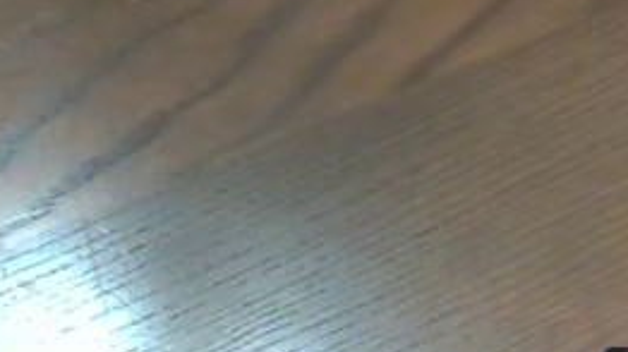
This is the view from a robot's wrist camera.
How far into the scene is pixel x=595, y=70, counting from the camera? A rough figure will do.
27 cm.
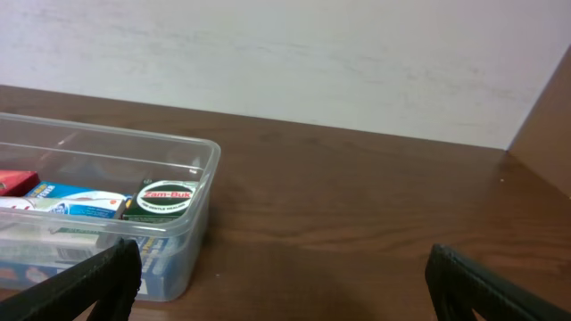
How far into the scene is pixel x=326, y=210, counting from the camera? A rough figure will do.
37 cm.
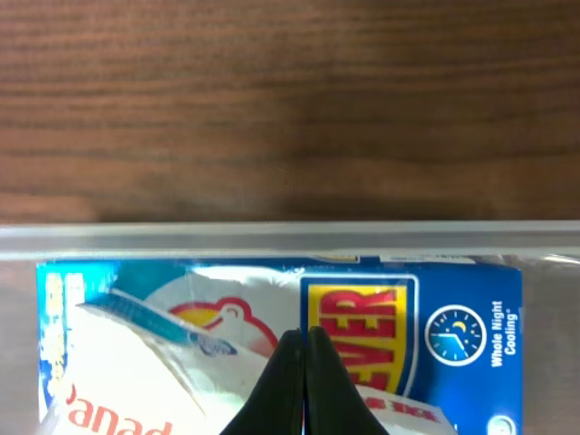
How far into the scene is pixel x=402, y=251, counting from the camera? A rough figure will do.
17 cm.
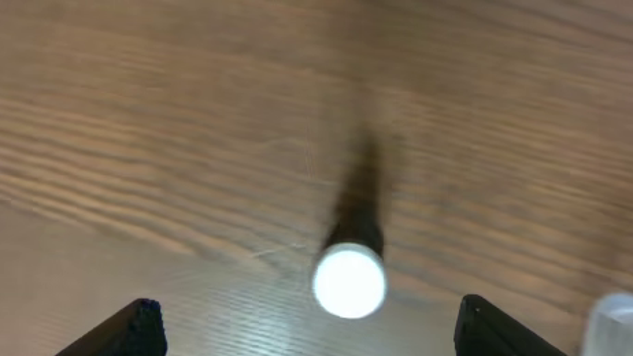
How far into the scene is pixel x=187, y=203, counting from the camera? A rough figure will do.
31 cm.
